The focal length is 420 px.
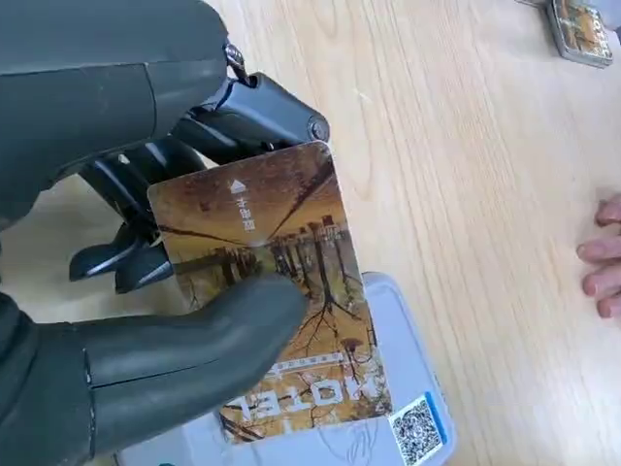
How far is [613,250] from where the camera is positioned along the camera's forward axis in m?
0.334

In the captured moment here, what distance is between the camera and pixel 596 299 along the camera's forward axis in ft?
1.063

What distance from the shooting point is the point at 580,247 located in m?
0.336

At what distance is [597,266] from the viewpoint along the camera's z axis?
340 mm

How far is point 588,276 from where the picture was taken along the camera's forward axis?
0.327 m

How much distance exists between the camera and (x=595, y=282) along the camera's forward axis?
32.3 cm
